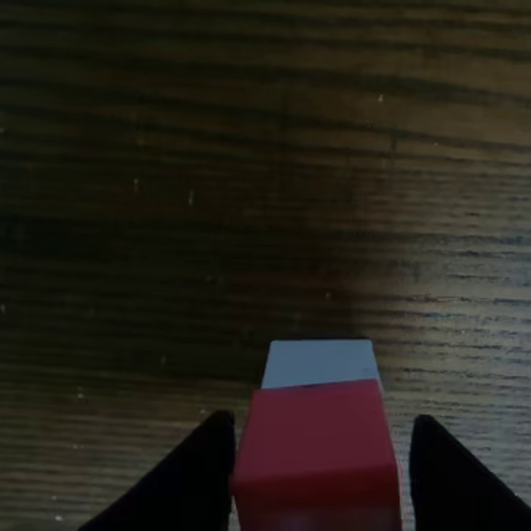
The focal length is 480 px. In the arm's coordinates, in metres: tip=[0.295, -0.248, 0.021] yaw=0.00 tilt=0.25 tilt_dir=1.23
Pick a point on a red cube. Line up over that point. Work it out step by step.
Red cube: at (314, 481)
Spot straight below the gripper: (316, 443)
Gap right in the picture ≈ 0.000 m
Gap up in the picture ≈ 0.008 m (measured in the arm's xy plane; from this camera angle, the point appears below the landing spot)
Picture right, in the arm's axes = (cos(yaw), sin(yaw)) = (cos(0.00), sin(0.00)) = (1.000, 0.000)
Picture up, in the arm's axes = (-sin(yaw), cos(yaw)) = (0.000, 1.000)
Move = gap right · picture right + gap up · picture up = 0.000 · (1.000, 0.000) + 0.008 · (0.000, 1.000) = (0.000, 0.008) m
Goal = tip + move = (0.295, -0.248) + (0.000, 0.008) = (0.295, -0.240) m
Length of the move = √(0.000² + 0.008²) = 0.008 m
Lined up already (within 0.02 m)? 0.008 < 0.02, so yes
